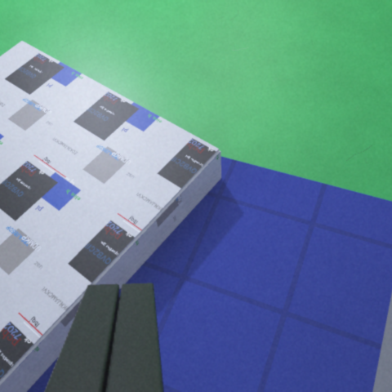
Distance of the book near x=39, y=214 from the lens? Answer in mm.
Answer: Around 201 mm.
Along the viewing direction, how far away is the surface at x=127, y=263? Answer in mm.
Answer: Around 196 mm.
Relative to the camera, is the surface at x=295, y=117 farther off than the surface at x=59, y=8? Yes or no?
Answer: No.
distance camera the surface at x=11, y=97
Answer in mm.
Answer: Around 243 mm.
